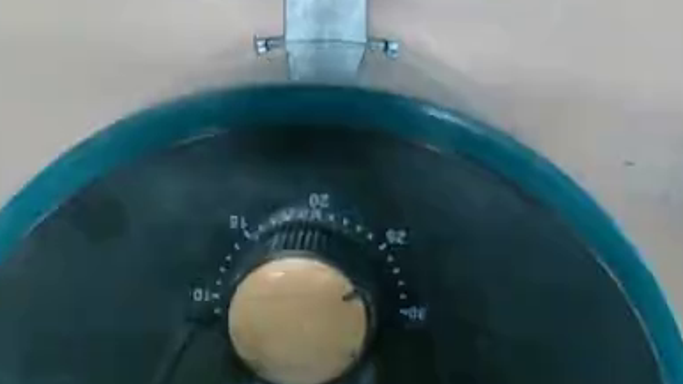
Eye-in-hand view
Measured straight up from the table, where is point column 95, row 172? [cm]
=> Roughly 26.3 centimetres
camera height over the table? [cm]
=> Roughly 42.3 centimetres
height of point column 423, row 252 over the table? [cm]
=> Roughly 26.4 centimetres
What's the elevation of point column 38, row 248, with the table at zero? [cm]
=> Roughly 26.3 centimetres
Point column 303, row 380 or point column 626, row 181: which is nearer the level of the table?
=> Point column 626, row 181
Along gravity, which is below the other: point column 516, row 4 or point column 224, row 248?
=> Point column 516, row 4
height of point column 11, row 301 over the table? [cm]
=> Roughly 26.3 centimetres
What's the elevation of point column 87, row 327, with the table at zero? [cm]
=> Roughly 26.4 centimetres
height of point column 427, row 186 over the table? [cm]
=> Roughly 26.3 centimetres
